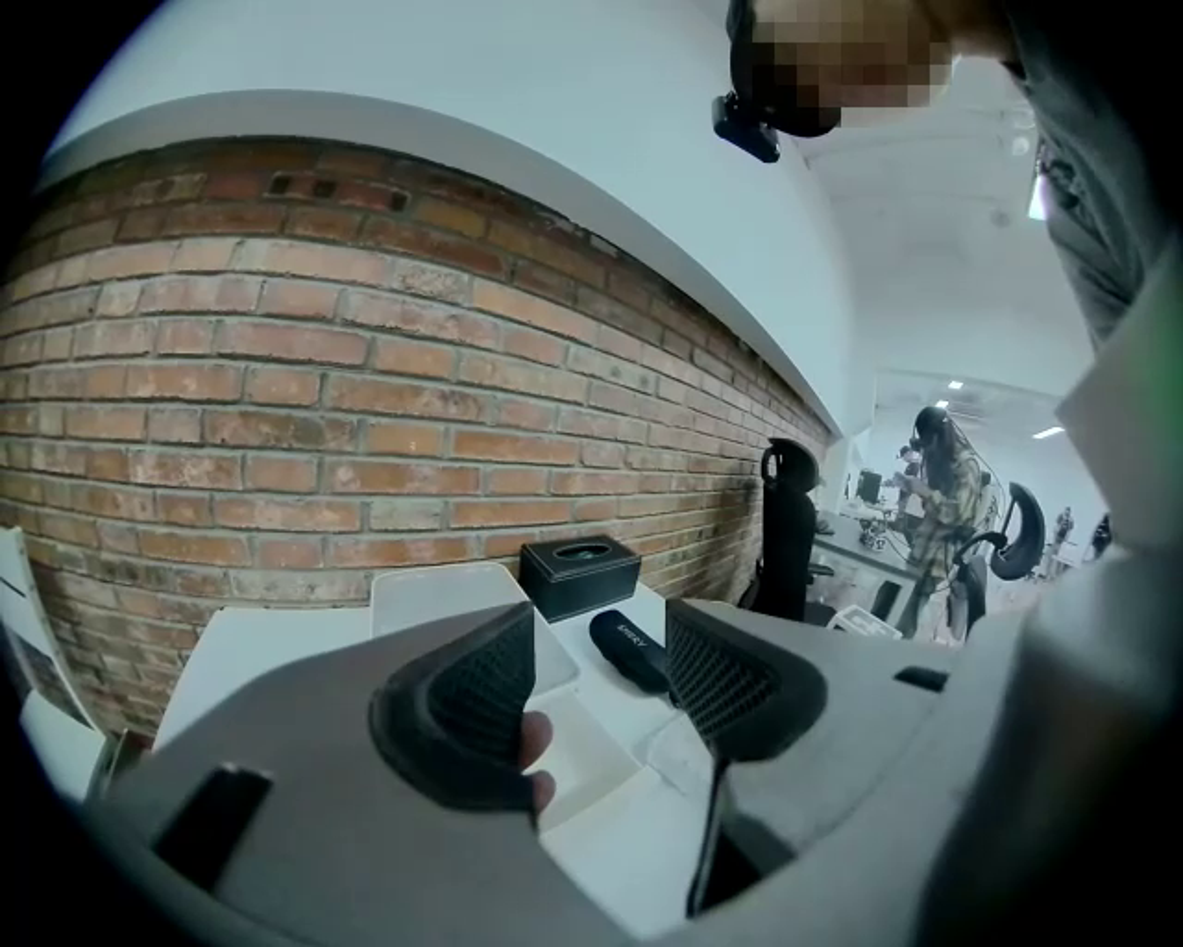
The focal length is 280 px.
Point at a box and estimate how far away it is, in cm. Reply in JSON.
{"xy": [568, 578], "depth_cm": 42.1}
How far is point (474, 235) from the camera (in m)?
0.331
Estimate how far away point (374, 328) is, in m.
0.292
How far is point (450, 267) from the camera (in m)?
0.327
